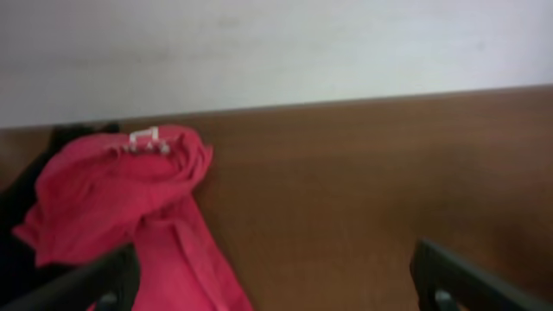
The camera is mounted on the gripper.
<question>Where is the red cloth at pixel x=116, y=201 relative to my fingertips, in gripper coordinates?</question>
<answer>Left by 19.7 cm, then down by 12.8 cm, then forward by 21.1 cm.</answer>
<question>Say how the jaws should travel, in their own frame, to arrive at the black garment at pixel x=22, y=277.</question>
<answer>Left by 29.4 cm, then down by 19.5 cm, then forward by 15.5 cm.</answer>
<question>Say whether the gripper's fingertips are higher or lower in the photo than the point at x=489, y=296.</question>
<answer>Higher.</answer>
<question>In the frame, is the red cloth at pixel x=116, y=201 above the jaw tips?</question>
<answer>Yes.</answer>
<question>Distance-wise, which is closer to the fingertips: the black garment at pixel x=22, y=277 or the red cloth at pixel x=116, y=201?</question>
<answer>The red cloth.</answer>
